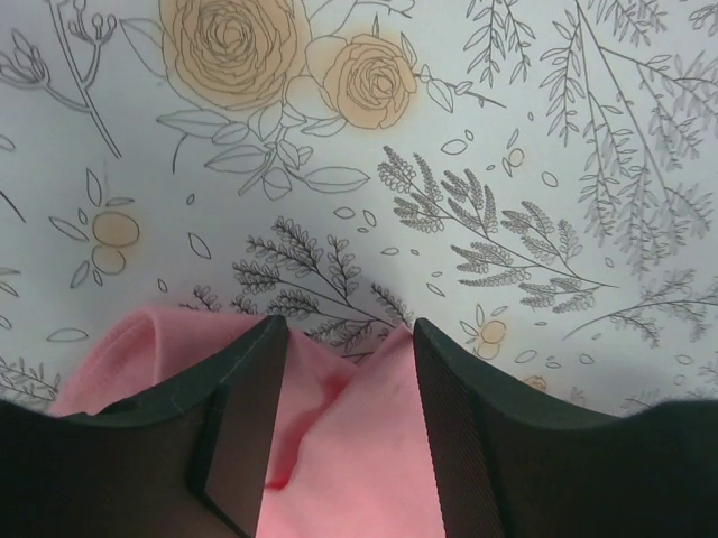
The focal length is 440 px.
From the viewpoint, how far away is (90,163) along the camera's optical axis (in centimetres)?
12.3

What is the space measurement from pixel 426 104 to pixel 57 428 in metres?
0.13

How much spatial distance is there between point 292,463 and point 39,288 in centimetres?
10.1

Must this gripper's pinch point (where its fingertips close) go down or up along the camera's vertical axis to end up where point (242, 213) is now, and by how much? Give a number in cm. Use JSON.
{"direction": "up", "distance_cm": 3.7}

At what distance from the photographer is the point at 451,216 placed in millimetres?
153

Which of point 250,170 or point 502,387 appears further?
point 250,170

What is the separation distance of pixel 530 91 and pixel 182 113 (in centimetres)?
10.9

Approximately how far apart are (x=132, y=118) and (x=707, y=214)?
214 mm

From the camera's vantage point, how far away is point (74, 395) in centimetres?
13.5

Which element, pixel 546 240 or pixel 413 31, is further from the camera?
pixel 546 240

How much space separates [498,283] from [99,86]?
0.14 meters

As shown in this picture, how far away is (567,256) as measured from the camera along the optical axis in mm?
169

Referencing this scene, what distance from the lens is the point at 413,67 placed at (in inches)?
5.23

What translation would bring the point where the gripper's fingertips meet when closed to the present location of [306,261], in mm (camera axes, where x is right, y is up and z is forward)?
(-13, 22, -2)

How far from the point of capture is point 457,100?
13.9cm

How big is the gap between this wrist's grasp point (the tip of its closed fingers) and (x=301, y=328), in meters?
0.02

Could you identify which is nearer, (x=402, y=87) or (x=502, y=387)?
(x=502, y=387)

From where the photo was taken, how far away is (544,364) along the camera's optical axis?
7.31 inches

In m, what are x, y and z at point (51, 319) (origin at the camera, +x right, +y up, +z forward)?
(-0.093, -0.015, 0.135)

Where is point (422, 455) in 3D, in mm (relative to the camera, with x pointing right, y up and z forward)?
(28, -72, 173)

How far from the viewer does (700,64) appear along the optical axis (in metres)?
0.15

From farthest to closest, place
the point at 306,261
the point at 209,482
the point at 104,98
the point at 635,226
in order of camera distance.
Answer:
the point at 635,226 → the point at 306,261 → the point at 104,98 → the point at 209,482

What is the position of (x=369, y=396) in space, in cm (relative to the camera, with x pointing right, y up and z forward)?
(0.7, -4.3, 15.5)

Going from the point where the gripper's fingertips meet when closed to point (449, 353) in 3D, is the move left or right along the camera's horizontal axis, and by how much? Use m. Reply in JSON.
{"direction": "right", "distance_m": 0.025}

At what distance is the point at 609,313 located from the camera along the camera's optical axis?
18.4 cm

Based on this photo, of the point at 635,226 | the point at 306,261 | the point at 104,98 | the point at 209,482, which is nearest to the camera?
the point at 209,482

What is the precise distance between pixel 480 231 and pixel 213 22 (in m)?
0.11
